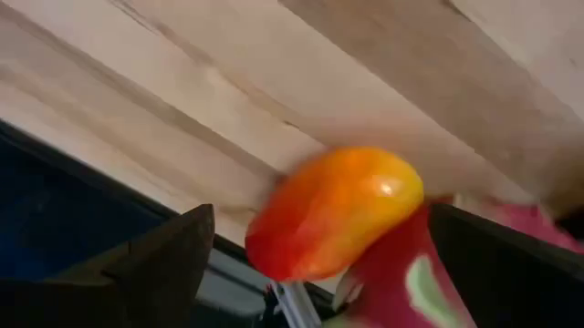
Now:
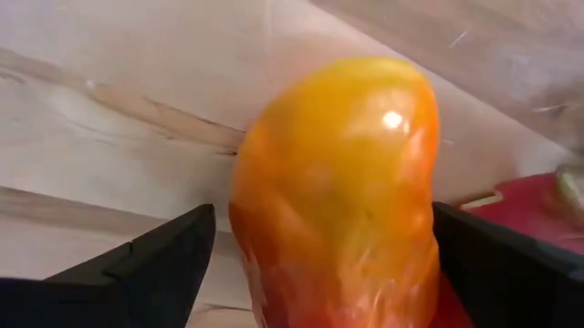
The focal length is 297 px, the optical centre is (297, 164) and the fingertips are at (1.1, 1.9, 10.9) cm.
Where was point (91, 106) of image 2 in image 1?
[225, 82]
